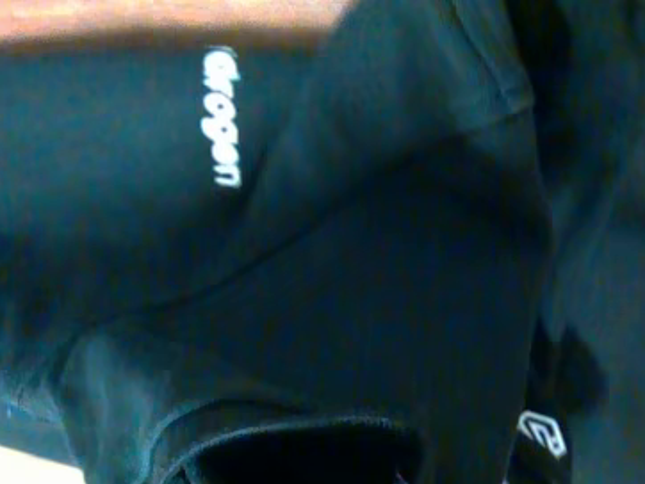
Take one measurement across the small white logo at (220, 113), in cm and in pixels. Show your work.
Actual size ~ 4.8 cm
Edges: (220, 47), (220, 185)
Size in the image = 185 - 47 = 138 px
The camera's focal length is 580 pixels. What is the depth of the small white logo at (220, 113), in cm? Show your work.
Depth = focal length * actual size / size in the image = 580 * 4.8 / 138 = 20.2 cm
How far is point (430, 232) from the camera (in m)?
0.190
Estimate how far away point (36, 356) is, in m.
0.246
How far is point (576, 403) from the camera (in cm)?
20.9
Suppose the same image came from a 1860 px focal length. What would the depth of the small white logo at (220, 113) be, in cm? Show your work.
Depth = focal length * actual size / size in the image = 1860 * 4.8 / 138 = 64.7 cm
